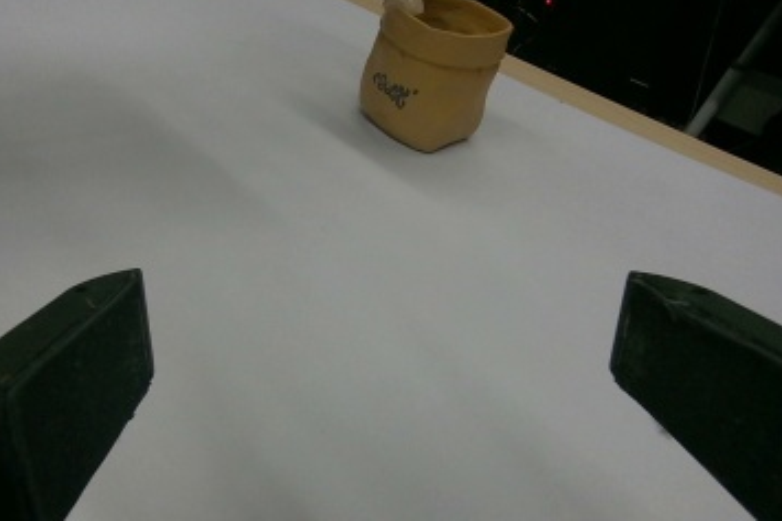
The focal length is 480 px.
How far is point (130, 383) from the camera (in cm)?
8.2
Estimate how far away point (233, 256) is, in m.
0.227
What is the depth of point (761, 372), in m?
0.063
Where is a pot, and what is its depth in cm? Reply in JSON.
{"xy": [433, 67], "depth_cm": 27.3}
